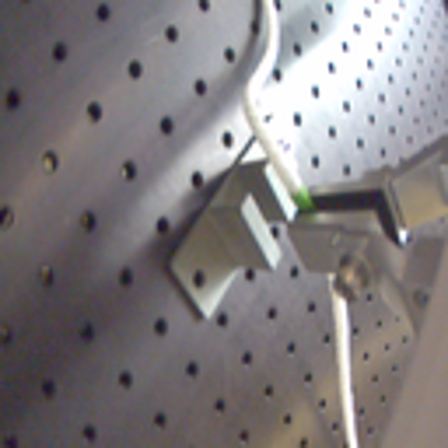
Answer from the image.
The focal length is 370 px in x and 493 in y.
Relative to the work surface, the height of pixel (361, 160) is 0 in.
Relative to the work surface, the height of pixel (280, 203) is 1 in.
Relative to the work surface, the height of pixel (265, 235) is 1 in.
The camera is 6 in above the work surface.
